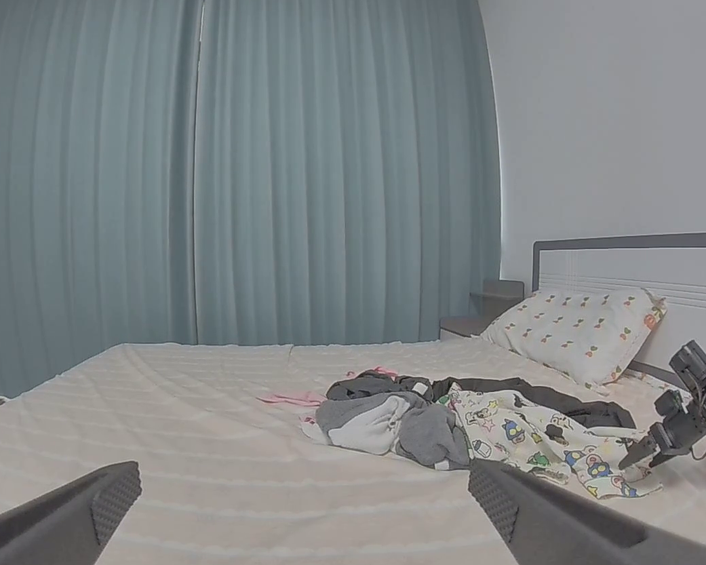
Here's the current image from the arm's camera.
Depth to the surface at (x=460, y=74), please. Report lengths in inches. 73.7 in.
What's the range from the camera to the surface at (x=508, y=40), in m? 1.691 m.
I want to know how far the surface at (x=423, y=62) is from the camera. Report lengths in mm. 1814 mm.
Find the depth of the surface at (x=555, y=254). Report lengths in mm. 1524 mm.
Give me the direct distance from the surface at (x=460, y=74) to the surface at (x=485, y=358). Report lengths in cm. 161.7 cm.
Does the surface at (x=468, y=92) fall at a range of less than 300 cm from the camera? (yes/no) Yes.
